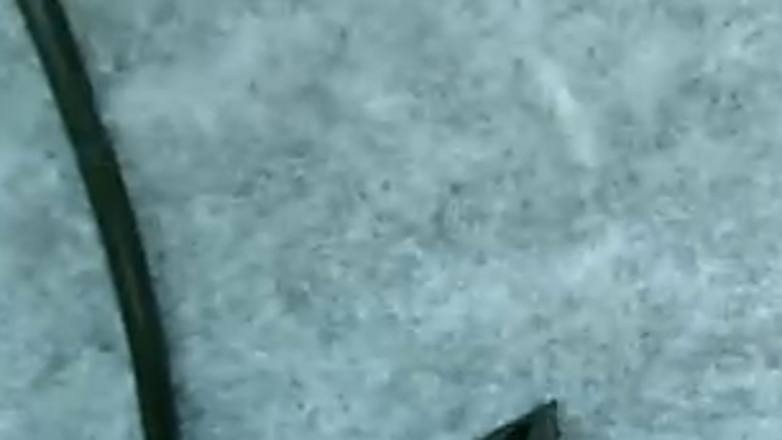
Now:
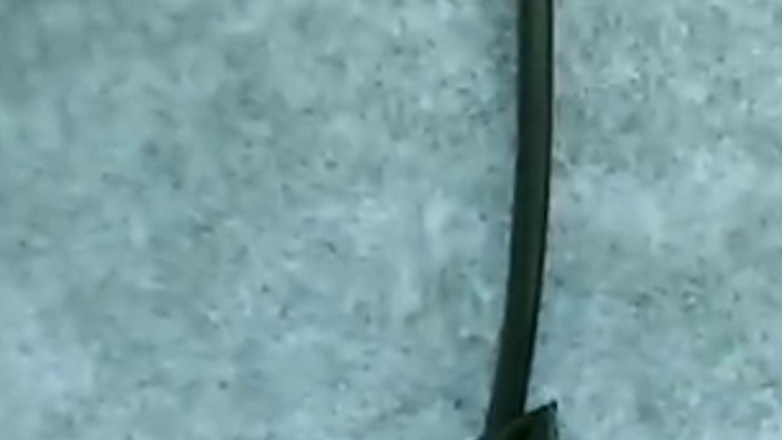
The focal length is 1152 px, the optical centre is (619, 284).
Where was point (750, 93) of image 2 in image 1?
out of view
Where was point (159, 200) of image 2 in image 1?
out of view
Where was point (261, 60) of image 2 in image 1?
out of view
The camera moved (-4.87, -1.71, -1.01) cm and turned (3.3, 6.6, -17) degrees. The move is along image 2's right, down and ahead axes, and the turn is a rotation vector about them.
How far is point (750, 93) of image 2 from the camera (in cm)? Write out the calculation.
In image 1: out of view, so can't triangulate
Depth ≈ 11.9 cm
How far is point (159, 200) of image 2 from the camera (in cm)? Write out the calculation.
In image 1: out of view, so can't triangulate
Depth ≈ 11.6 cm
